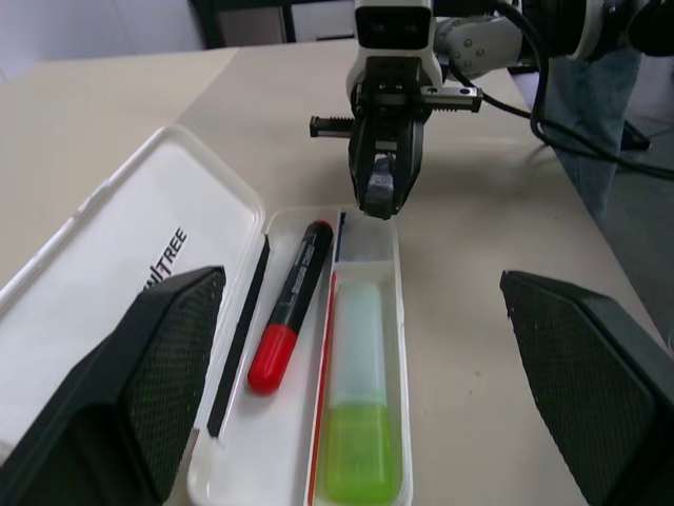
How broad is the red marker? No need to be exact. Spell it out.
Answer: seventeen millimetres
